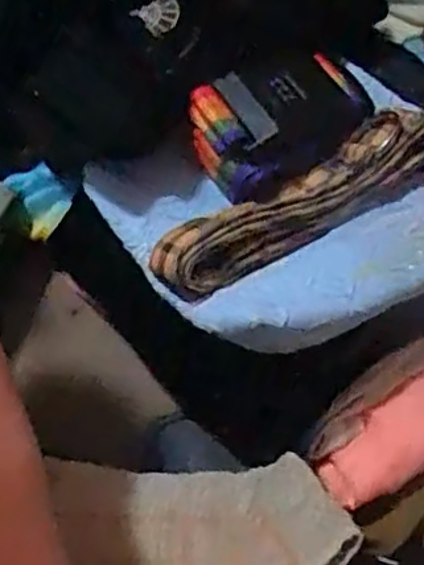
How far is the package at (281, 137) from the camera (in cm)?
48.4
